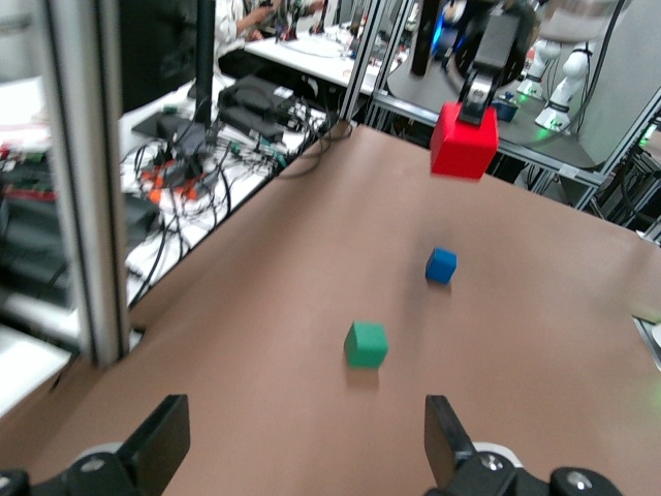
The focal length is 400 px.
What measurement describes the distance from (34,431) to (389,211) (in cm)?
84.0

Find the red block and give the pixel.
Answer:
(464, 140)

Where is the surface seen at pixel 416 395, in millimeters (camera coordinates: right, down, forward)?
(126, 217, 606)

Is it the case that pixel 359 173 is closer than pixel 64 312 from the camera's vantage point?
No

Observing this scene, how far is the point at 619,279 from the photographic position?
3.663 ft

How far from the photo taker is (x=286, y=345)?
24.09 inches

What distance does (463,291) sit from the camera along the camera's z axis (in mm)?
858

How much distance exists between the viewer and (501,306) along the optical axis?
85.2 centimetres

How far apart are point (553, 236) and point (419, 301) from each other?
681mm

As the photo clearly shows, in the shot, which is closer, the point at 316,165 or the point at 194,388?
the point at 194,388

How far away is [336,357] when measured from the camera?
62.1cm

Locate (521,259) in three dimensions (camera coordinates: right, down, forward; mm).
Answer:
(490, 20, 1042)

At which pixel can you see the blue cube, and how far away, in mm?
(441, 266), 838 mm

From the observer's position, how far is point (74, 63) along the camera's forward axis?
11.13 inches

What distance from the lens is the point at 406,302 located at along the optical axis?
0.78 metres

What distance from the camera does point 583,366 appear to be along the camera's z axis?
2.527 feet

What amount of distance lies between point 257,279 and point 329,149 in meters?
0.69

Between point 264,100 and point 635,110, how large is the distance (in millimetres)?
1941

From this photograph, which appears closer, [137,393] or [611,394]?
[137,393]
